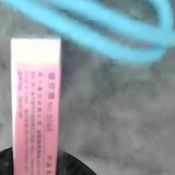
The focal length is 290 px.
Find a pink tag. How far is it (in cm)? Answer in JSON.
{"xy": [35, 113], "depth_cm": 11.1}
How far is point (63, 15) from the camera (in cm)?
11.8
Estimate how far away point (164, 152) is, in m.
0.149
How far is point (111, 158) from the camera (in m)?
0.151
